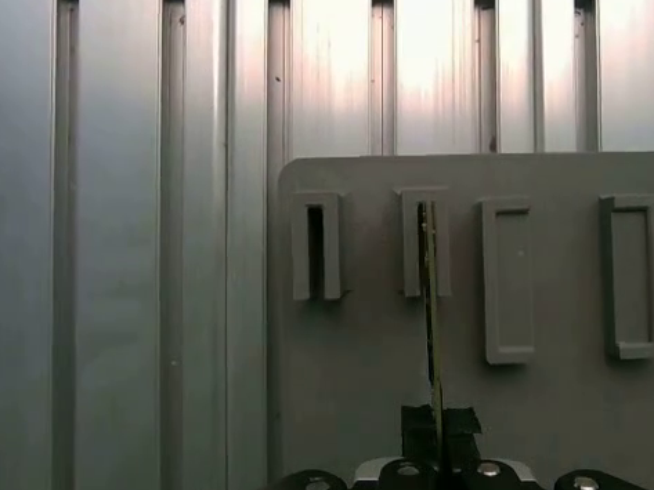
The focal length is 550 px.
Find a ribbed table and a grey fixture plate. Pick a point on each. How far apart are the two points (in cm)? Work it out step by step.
Ribbed table: at (129, 228), depth: about 20.6 cm
Grey fixture plate: at (570, 434), depth: about 20.2 cm
Difference across the image: about 18.2 cm
Depth difference = 20.6 - 20.2 = 0.4 cm
Straight-line distance = sqrt(difference across the image^2 + depth difference^2) = sqrt(18.2^2 + 0.4^2) = 18.2 cm
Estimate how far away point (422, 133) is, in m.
0.211
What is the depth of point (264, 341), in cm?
20.6
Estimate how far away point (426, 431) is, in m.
0.146
